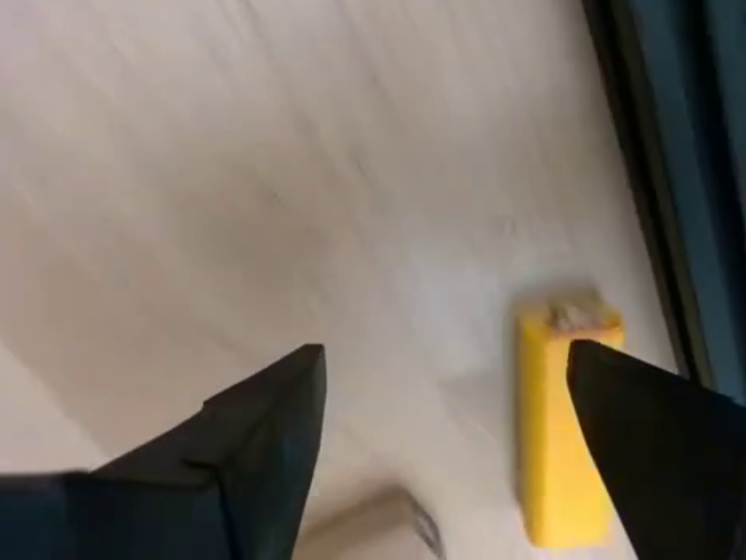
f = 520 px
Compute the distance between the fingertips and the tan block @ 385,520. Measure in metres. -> roughly 0.076 m
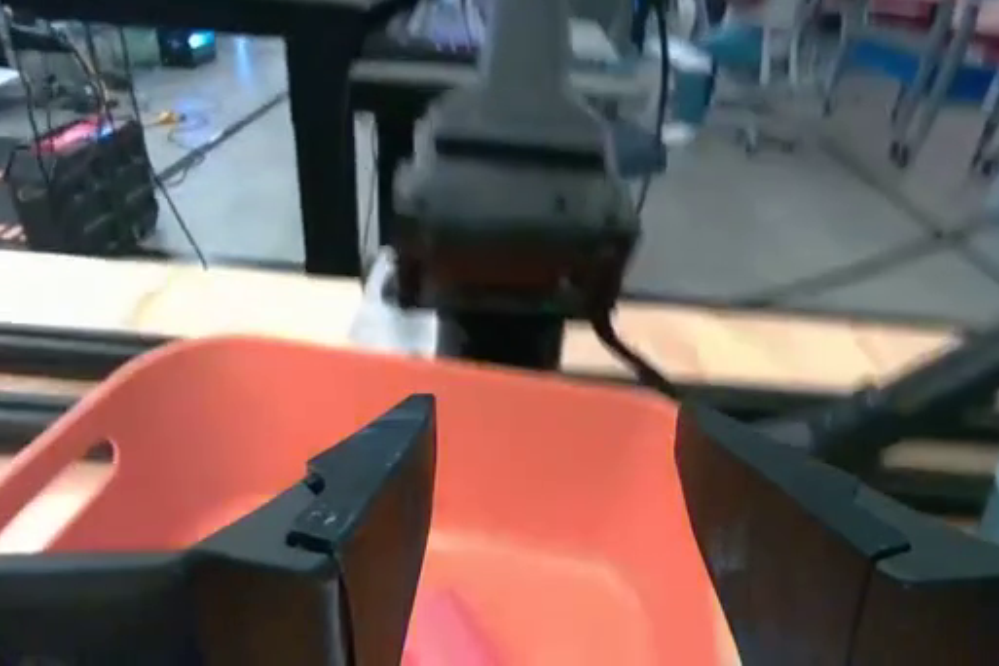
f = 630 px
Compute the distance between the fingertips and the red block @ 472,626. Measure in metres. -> roughly 0.139 m
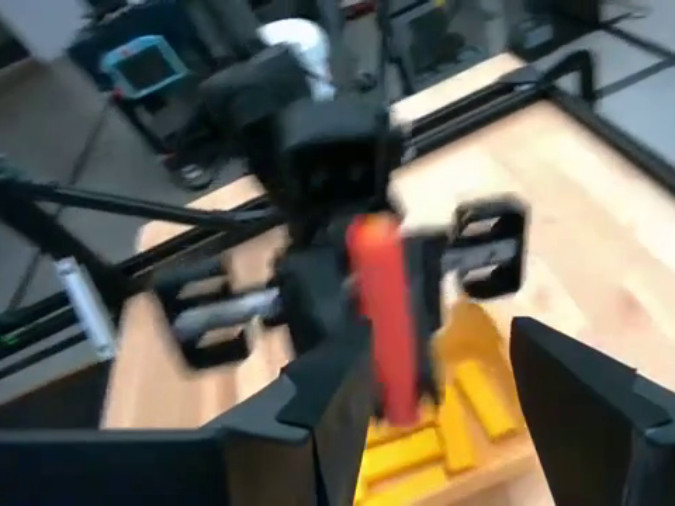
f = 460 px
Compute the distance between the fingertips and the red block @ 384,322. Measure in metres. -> roughly 0.052 m
